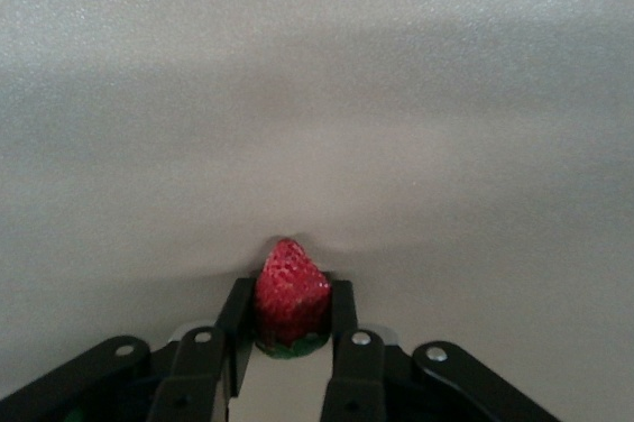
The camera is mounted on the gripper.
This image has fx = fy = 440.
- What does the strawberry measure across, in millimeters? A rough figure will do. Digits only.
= 25
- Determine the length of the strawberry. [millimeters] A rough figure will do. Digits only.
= 38
